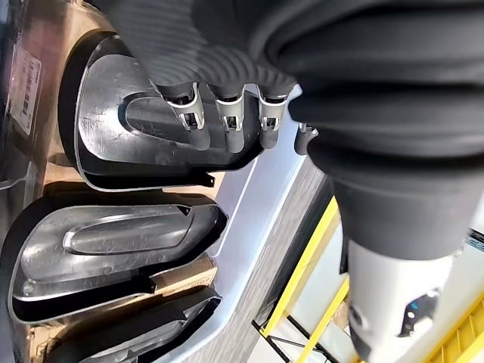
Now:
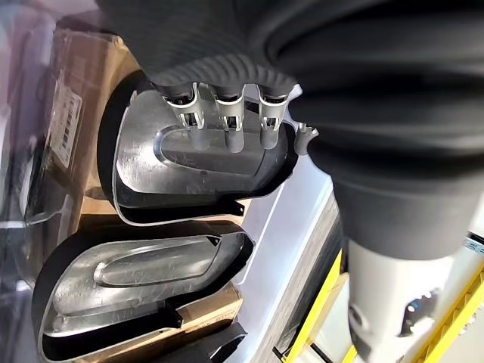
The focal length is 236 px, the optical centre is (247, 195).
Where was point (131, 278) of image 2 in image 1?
[102, 247]
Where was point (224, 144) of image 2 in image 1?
hidden
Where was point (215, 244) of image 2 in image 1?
[186, 214]
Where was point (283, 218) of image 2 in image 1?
[256, 192]
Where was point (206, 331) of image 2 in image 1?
[181, 294]
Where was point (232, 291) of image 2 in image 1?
[207, 260]
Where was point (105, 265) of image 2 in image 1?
[74, 232]
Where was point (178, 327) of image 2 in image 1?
[152, 292]
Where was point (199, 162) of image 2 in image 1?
[167, 133]
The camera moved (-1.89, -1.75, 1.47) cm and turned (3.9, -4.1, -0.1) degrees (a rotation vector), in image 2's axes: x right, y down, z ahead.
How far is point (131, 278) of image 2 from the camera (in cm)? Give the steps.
Match in image 1: (102, 247)
Lens distortion: small
Without the rotation = (102, 247) rotated by (-3.9, 4.1, 0.1) degrees = (122, 261)
Parallax in y = 261 - 278 = -17 px
Pixels from centre = 261 - 195 = 66 px
Depth = (focal length × move down - pixels from centre × move ahead) / parallax = (236 × (-1.75) - 66 × 1.47) / (-17) = (-413 - 97.02) / (-17) = -510.02 / (-17) = 30.0 cm
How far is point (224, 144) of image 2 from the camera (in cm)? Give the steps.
Match in image 1: hidden, so can't triangulate
Depth by eye ≈ 33.1 cm
